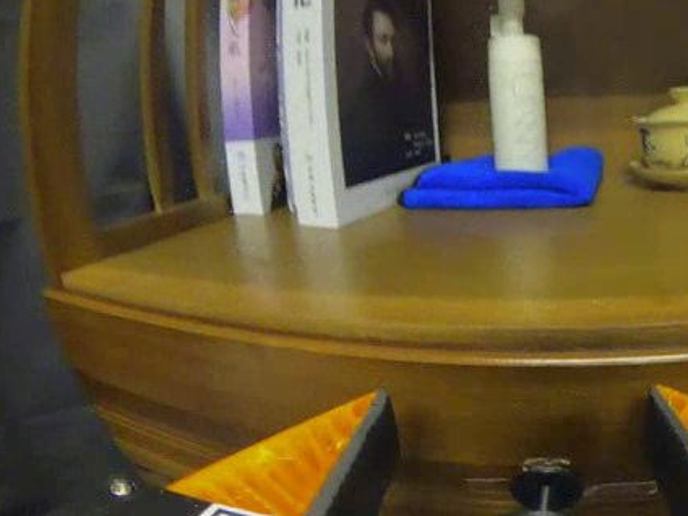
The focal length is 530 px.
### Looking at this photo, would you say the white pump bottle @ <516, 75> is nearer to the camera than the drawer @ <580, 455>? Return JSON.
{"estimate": false}

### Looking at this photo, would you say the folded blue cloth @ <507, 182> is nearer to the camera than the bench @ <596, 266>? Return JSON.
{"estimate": false}

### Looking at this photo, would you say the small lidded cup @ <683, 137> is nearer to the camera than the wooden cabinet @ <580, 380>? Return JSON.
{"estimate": false}

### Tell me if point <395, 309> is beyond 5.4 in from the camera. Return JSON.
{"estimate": true}

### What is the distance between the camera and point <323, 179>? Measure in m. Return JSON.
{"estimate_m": 0.342}

